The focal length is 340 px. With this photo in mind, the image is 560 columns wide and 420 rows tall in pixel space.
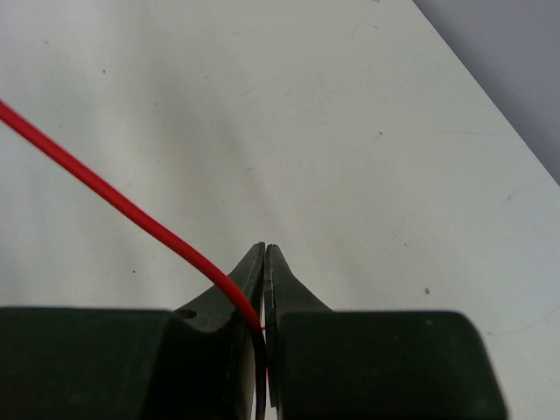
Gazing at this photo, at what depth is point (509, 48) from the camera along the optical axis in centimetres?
43.2

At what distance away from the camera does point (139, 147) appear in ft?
1.479

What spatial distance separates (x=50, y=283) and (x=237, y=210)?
22.8 cm

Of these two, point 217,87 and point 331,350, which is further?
point 217,87

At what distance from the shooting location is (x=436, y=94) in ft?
1.551

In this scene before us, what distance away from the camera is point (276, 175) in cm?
43.1

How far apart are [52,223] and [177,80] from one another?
0.836 ft

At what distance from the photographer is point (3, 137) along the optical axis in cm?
46.1

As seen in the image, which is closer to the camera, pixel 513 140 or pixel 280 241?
pixel 280 241

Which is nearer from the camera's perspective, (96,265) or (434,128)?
(96,265)

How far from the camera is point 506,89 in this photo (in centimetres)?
45.7

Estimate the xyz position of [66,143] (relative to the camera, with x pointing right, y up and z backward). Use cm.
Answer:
(-28.7, 9.6, -45.6)

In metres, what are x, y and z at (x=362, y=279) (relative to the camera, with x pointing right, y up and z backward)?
(0.091, -0.071, -0.380)

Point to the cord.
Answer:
(113, 202)

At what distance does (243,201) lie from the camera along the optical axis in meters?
0.419

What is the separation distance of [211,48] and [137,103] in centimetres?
13.9

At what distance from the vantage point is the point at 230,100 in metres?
0.476

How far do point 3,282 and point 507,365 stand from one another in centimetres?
55.6
